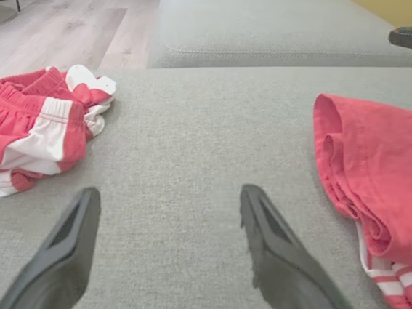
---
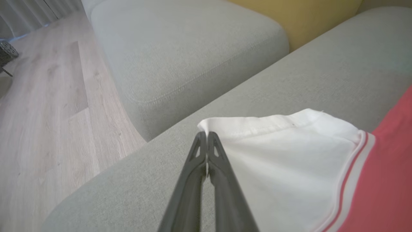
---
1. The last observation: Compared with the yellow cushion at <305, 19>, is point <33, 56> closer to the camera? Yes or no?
no
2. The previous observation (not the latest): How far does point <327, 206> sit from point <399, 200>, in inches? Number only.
2.0
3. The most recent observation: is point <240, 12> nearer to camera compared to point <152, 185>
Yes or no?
no
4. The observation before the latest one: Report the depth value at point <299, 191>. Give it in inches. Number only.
11.3
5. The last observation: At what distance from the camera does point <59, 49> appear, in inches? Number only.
60.3
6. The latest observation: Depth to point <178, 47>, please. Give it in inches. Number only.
18.5
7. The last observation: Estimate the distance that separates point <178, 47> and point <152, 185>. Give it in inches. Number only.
15.1
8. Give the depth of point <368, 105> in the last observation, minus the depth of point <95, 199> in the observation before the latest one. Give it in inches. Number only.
5.5
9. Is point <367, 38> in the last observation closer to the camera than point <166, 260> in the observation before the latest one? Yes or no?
no
